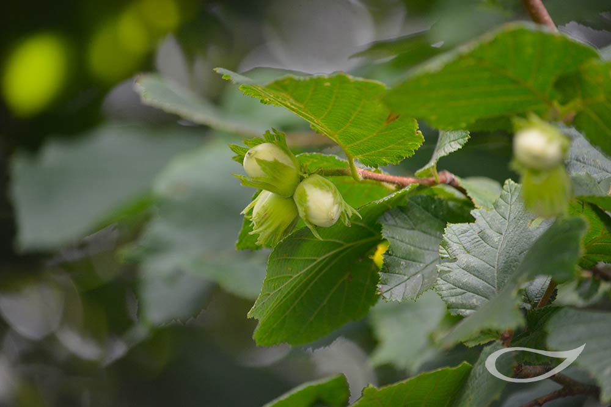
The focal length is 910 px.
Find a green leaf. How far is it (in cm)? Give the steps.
Location: (489, 78)
Edge pixels: (390, 107), (593, 49)
Apparent size = √((593 − 390)² + (107 − 49)²) = 211 px
Actual size ≈ 5.9 cm
Depth = focal length × actual size ÷ apparent size = 910 × 5.9 ÷ 211 = 25.4 cm
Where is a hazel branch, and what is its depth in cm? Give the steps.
Location: (398, 179)
Edge pixels: (320, 172), (463, 188)
Apparent size = √((463 − 320)² + (188 − 172)²) = 144 px
Actual size ≈ 5.4 cm
Depth = focal length × actual size ÷ apparent size = 910 × 5.4 ÷ 144 = 34.1 cm
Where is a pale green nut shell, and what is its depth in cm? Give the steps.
Location: (321, 203)
Edge pixels: (297, 185), (349, 224)
Apparent size = √((349 − 297)² + (224 − 185)²) = 65 px
Actual size ≈ 2.1 cm
Depth = focal length × actual size ÷ apparent size = 910 × 2.1 ÷ 65 = 29.4 cm
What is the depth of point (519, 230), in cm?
31.1
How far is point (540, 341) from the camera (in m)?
0.300
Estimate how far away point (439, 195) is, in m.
0.358
